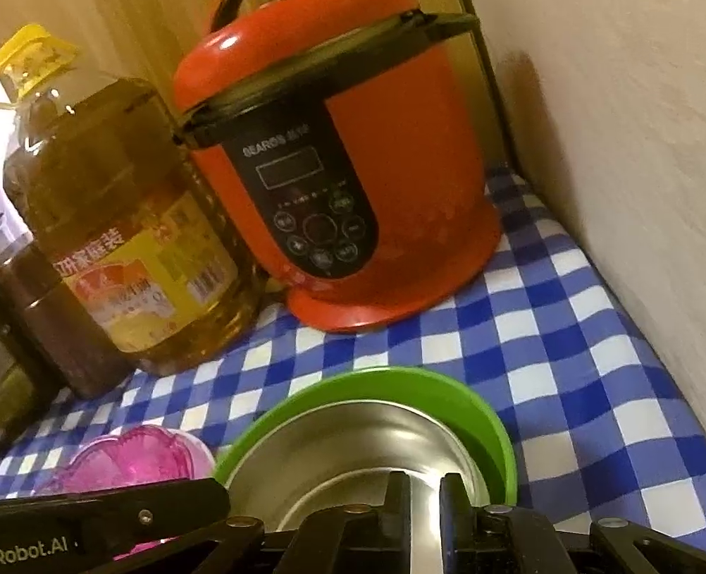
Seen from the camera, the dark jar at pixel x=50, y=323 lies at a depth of 20.4 in.
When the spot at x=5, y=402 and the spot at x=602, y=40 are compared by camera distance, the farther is the spot at x=5, y=402.
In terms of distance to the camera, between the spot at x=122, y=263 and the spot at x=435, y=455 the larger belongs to the spot at x=122, y=263.
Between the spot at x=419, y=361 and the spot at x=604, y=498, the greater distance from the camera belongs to the spot at x=419, y=361.
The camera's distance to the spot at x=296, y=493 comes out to 8.3 in.
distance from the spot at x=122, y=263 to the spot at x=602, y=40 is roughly 15.3 in
